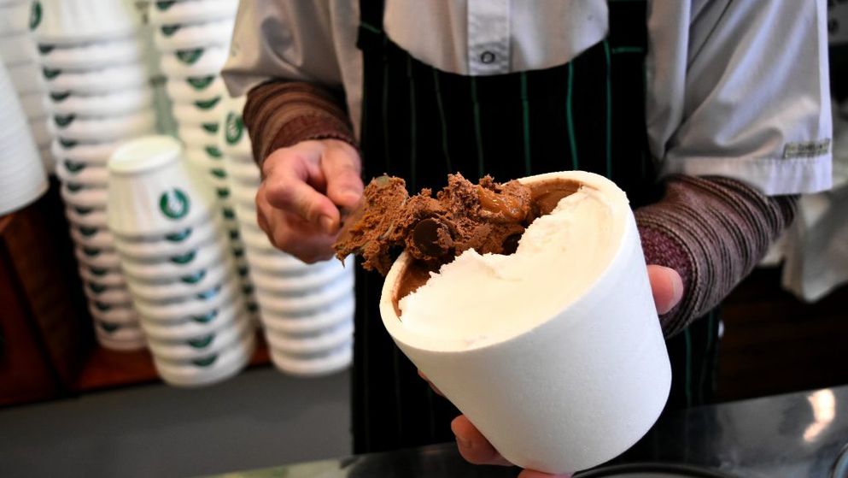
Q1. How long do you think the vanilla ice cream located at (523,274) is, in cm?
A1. 14.2 centimeters

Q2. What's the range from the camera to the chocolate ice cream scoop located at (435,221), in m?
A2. 0.695 meters

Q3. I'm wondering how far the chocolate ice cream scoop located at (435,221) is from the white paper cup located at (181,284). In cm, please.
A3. 64.4 centimeters

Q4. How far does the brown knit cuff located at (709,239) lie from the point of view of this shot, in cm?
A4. 76.5 centimeters

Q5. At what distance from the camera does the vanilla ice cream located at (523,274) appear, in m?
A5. 0.661 meters

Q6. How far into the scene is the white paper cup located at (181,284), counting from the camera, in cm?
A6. 127.1 centimeters

